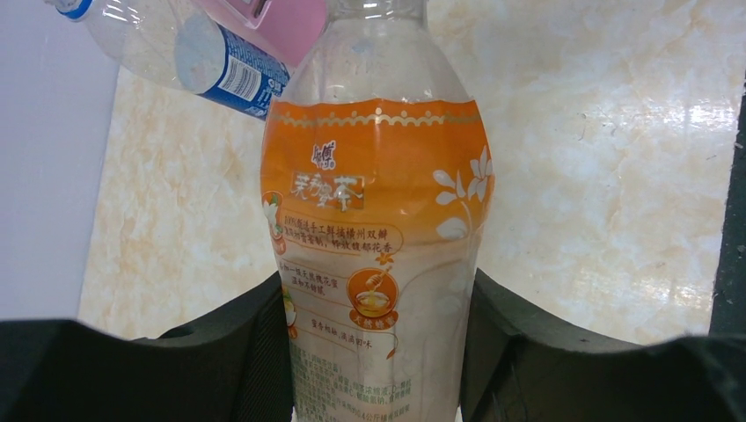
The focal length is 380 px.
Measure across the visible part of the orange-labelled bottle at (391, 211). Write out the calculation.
True size ≈ 5.5 cm
Edge pixels: (263, 211), (487, 211)
Size in pixels = 487 − 263 = 224 px
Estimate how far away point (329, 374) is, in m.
0.10
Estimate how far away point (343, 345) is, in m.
0.09
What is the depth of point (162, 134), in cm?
49.8
